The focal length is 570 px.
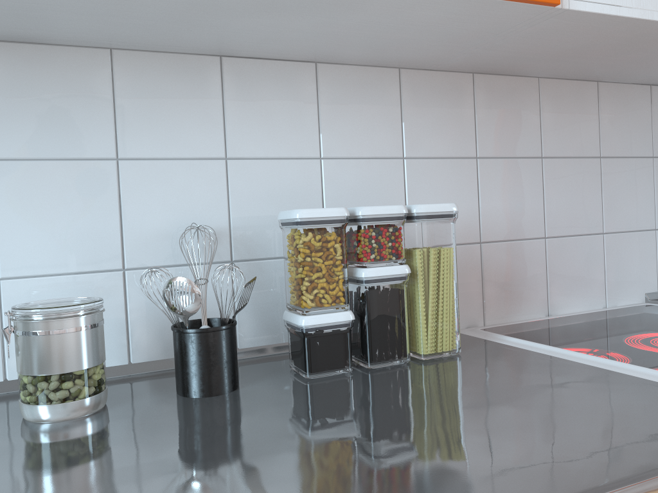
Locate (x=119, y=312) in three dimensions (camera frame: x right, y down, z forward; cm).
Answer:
(-32, 12, 96)

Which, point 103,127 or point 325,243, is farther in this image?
point 103,127

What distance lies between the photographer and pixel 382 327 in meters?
0.91

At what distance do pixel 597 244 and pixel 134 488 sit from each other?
4.06 feet

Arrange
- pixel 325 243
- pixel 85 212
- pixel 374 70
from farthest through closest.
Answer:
pixel 374 70 → pixel 85 212 → pixel 325 243

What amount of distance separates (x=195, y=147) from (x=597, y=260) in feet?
3.28

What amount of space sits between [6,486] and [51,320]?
0.22 metres

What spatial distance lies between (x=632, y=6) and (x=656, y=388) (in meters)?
0.62

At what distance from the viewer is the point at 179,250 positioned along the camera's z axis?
1.00 m

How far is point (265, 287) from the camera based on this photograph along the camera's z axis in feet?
3.47

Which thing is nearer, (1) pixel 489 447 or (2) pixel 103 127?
(1) pixel 489 447

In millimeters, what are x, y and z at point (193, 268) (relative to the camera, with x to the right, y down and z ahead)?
(-197, 47, 945)

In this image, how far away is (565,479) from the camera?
502mm

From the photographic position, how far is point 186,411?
0.75 metres

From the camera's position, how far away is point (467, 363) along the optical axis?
918 mm

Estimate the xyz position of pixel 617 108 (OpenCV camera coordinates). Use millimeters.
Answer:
(758, -326, 1411)

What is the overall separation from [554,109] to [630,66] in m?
0.17

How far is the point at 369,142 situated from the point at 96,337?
0.64 m

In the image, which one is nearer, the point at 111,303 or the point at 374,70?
the point at 111,303

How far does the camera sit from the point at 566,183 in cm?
135

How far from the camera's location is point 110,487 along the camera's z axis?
53 cm

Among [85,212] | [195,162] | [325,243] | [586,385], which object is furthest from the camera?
[195,162]

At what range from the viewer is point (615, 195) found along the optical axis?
1411 millimetres
